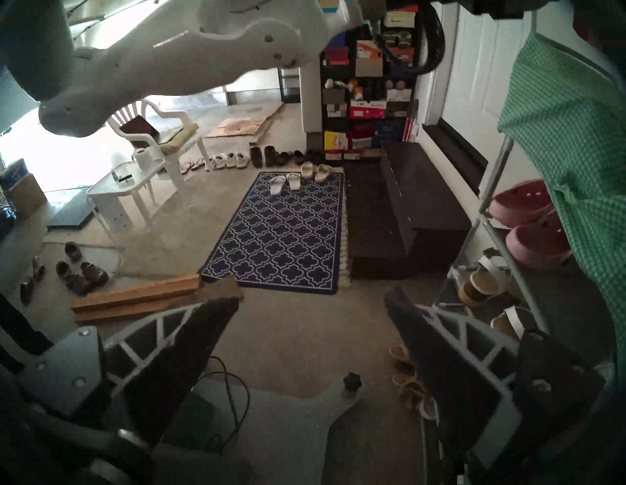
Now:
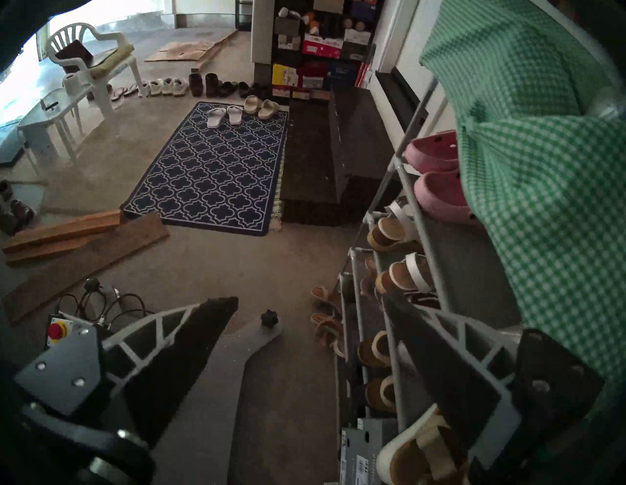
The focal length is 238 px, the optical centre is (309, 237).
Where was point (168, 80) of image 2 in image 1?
[231, 155]
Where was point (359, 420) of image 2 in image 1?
[459, 476]
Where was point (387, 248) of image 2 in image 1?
[481, 303]
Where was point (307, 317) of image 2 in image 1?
[388, 379]
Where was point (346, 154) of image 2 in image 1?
[410, 208]
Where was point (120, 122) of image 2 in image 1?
[192, 194]
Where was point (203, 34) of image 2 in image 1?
[253, 109]
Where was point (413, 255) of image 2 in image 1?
[513, 309]
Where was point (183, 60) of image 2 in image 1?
[240, 135]
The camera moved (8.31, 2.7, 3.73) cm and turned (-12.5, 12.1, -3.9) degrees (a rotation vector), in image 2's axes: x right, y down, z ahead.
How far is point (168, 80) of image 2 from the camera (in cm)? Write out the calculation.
Same point in image 1: (231, 155)
Lens distortion: too large to triangulate
Depth by eye ~ 178.7 cm
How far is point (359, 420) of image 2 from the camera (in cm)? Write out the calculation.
Same point in image 1: (459, 476)
Lens distortion: too large to triangulate
Depth by eye ~ 46.1 cm
